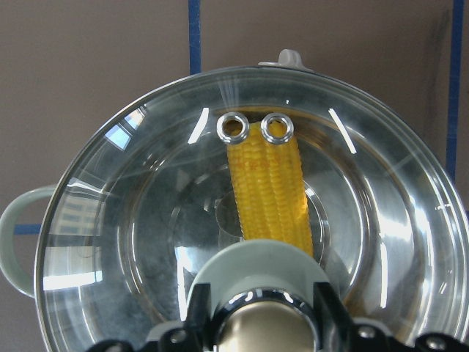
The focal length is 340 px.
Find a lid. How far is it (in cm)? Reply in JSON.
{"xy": [133, 227], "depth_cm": 24.2}
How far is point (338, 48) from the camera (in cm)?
30.8
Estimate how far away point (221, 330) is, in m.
0.133
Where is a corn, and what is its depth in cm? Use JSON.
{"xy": [266, 172], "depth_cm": 22.1}
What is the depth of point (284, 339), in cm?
12.9
